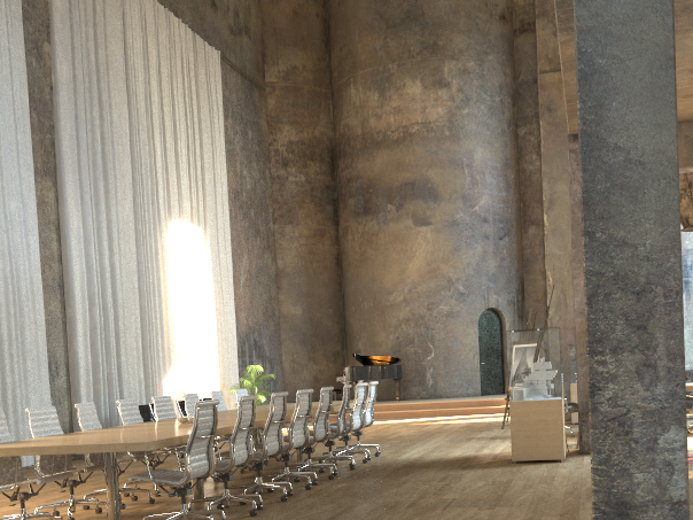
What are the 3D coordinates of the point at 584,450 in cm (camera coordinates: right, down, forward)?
(293, 232, 1229)

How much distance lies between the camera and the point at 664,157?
496cm

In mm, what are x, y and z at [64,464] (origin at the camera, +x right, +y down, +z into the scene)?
(-2572, 1838, 8950)

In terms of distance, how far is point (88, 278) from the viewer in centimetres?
1687

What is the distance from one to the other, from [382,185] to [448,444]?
13118 mm

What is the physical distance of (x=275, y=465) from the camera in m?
13.0

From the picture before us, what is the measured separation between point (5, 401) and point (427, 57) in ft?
53.8

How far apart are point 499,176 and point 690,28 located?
1844 centimetres

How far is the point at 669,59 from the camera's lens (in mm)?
4996

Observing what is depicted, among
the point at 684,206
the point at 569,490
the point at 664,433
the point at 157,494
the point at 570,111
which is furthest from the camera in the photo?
the point at 684,206

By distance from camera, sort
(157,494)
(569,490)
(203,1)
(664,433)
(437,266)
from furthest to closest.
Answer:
(437,266)
(203,1)
(157,494)
(569,490)
(664,433)

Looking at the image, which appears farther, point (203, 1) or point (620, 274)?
point (203, 1)

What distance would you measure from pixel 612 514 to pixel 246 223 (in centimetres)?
2123

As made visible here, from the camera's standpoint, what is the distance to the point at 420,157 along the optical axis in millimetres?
26876

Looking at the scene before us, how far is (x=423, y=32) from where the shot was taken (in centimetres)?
2718

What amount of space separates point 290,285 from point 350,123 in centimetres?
456

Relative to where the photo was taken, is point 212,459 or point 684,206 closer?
point 212,459

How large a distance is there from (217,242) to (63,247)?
6.86 metres

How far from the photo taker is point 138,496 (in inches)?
403

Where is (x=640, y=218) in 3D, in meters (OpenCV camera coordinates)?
(1.39, -0.18, 4.95)

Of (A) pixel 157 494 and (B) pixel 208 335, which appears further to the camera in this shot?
(B) pixel 208 335

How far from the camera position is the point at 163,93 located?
2080 centimetres

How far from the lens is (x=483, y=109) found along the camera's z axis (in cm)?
2730
